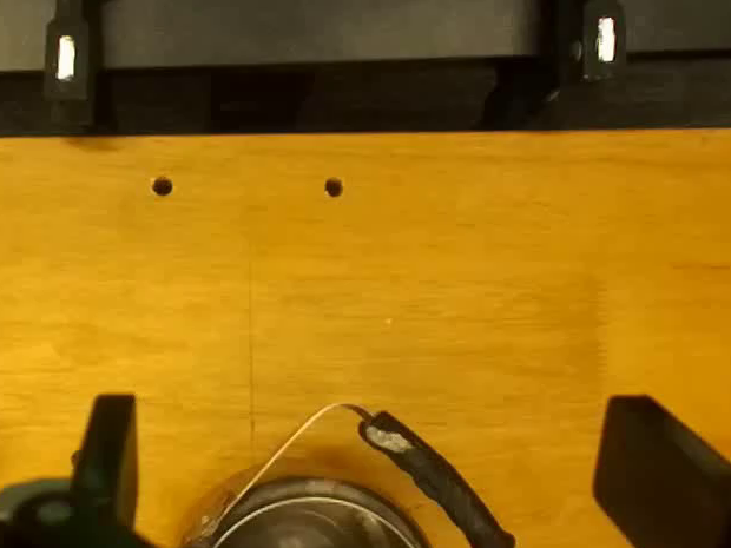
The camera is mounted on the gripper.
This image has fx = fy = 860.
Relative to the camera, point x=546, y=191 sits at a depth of 425 mm.
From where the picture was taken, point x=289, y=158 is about 406 mm away.
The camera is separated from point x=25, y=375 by 374 mm.
